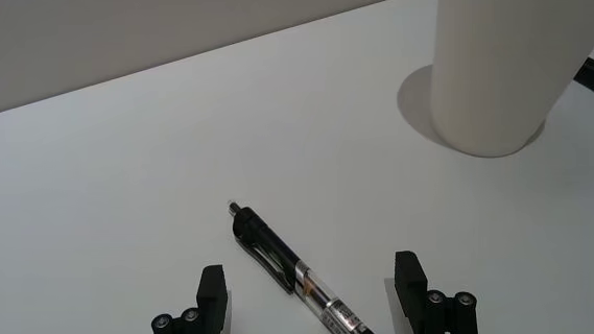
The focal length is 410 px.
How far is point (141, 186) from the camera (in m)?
0.237
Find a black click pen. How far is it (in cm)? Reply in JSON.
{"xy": [254, 235], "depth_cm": 20.2}
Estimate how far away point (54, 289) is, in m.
0.196
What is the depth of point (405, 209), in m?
0.220
